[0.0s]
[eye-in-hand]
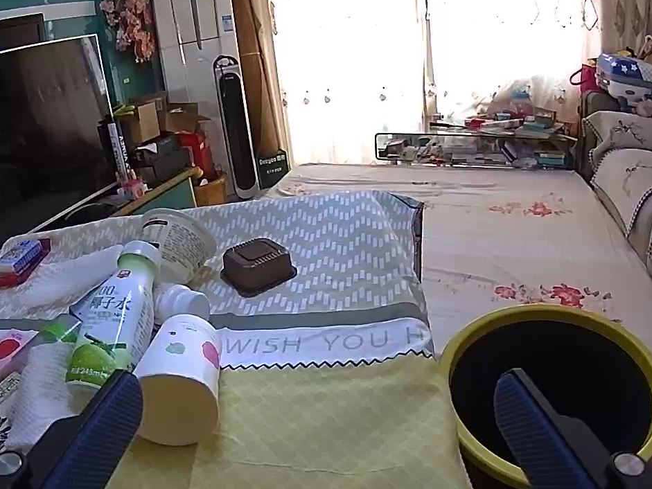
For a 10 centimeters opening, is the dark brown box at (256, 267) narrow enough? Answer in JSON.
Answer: {"value": true}
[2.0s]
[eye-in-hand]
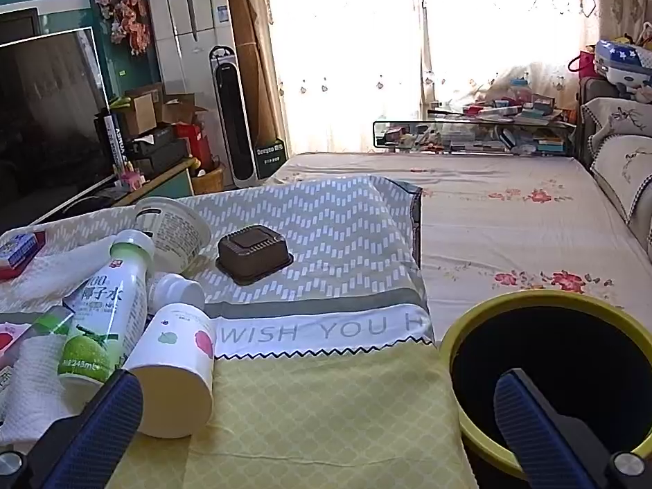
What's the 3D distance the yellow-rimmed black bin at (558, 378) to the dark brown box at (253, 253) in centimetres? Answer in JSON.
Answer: {"value_cm": 36.4}
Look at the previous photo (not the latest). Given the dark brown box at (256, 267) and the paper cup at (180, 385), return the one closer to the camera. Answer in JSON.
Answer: {"value": "paper cup"}
